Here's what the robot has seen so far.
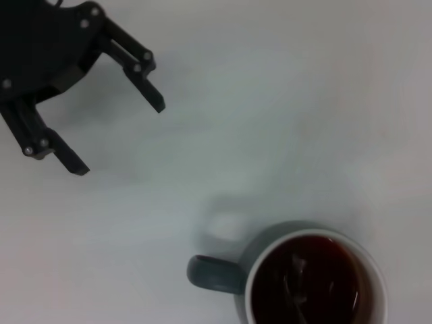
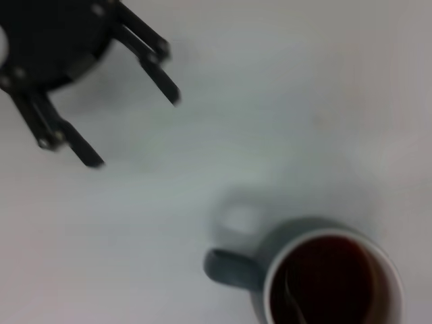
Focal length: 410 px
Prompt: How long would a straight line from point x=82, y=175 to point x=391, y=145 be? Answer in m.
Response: 0.246

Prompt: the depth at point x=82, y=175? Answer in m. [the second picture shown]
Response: 0.328

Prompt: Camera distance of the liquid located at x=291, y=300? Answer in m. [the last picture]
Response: 0.296

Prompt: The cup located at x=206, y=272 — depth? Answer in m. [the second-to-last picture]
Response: 0.267

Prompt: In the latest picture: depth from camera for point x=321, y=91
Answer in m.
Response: 0.330

